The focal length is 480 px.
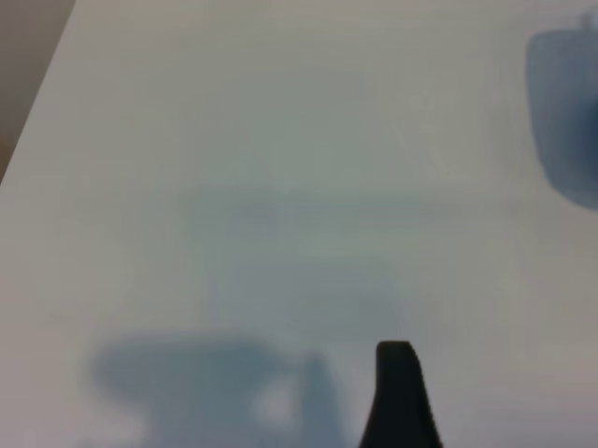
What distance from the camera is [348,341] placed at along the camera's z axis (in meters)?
0.238

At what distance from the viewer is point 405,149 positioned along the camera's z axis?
29.8 centimetres

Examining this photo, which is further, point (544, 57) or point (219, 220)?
point (544, 57)

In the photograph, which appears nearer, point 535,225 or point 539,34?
point 535,225

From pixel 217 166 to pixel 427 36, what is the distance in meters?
0.181

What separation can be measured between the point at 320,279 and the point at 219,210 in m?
0.072

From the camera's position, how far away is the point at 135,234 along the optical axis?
0.882 ft

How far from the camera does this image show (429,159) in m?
0.295

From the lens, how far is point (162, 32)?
1.149 ft

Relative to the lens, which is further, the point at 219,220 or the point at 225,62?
the point at 225,62

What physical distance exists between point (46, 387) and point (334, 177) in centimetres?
18.3

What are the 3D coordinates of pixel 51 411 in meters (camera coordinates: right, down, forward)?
(-0.116, 0.091, 0.223)

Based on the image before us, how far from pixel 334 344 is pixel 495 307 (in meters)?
0.085

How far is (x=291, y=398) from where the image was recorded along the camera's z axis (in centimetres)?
22.5

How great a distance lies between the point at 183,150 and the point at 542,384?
23.1 cm

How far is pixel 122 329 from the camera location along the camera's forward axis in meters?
0.242

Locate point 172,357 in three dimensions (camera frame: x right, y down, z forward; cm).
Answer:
(-6.4, 7.1, 23.5)

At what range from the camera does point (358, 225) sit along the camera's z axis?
0.891 ft

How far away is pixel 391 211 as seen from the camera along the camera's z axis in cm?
27.6

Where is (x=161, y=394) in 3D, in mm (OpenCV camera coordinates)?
(-67, 85, 226)

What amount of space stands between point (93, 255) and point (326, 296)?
0.418ft
